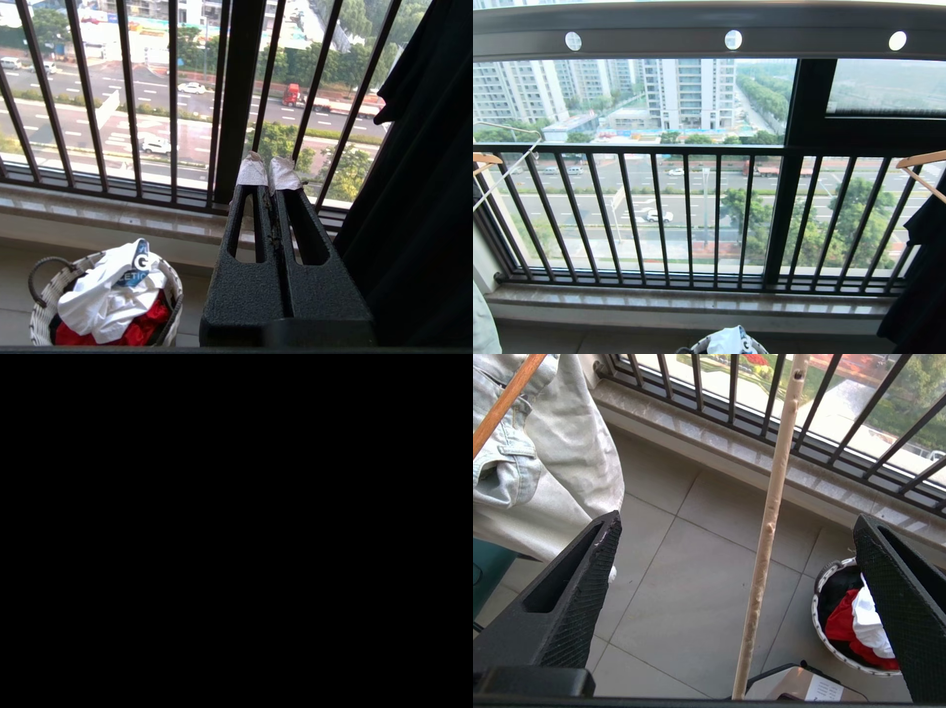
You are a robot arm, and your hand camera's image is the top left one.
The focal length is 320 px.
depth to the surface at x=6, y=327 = 42.0 inches.
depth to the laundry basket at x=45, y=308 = 34.1 inches.
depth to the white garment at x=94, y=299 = 29.9 inches.
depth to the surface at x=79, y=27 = 33.3 inches.
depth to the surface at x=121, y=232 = 46.8 inches.
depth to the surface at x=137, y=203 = 47.9 inches.
